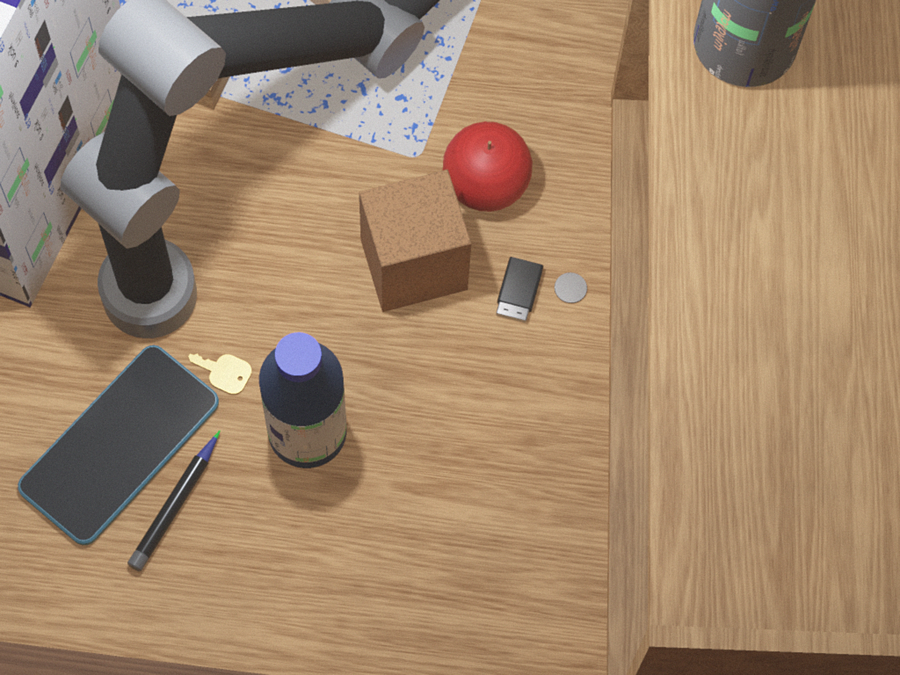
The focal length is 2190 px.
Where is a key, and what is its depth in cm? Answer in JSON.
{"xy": [225, 372], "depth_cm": 159.1}
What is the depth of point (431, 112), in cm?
167.2
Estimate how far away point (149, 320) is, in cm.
157.1
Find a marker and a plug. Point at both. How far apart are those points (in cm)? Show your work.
Marker: pixel (171, 506), depth ≈ 154.5 cm
Plug: pixel (518, 289), depth ≈ 161.2 cm
Gap across the image ≈ 29.1 cm
Depth gap = 161.2 - 154.5 = 6.7 cm
Straight-line distance = √(gap across the image² + depth gap²) = √(29.1² + 6.7²) = 29.9 cm
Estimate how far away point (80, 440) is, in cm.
156.4
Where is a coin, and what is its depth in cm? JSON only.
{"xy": [570, 287], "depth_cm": 162.1}
